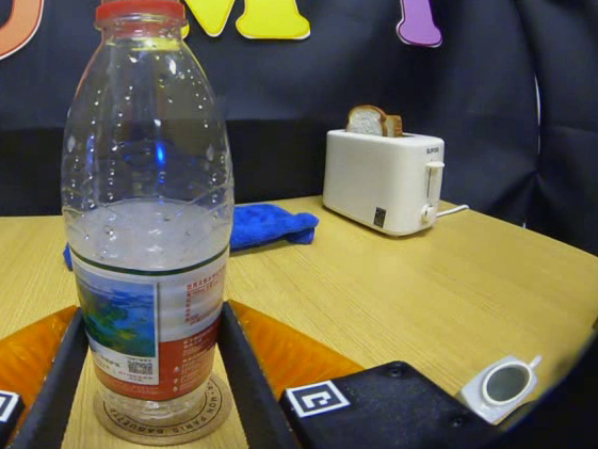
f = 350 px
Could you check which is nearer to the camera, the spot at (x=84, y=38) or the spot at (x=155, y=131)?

It looks like the spot at (x=155, y=131) is nearer.

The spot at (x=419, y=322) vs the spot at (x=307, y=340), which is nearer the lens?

The spot at (x=307, y=340).

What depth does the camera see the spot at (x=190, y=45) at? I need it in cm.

About 44.3 cm.

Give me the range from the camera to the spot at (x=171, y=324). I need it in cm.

About 10.5 cm.

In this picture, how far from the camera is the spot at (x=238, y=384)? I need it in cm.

I'd estimate 10.8 cm.

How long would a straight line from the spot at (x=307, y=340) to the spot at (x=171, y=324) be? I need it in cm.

approx 5.0 cm

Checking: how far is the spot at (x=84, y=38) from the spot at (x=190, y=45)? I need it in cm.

Roughly 17.7 cm in a straight line.

